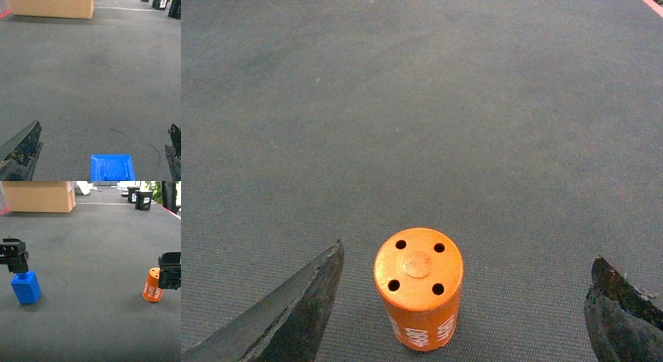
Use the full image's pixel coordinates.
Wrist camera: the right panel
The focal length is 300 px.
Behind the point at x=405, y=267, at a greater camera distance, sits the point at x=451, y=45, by 41 cm.
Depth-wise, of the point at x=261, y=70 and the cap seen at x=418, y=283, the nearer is the cap seen at x=418, y=283.
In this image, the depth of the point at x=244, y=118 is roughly 39 cm.
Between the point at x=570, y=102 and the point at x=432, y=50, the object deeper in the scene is the point at x=432, y=50.
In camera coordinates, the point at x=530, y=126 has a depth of 37 cm.
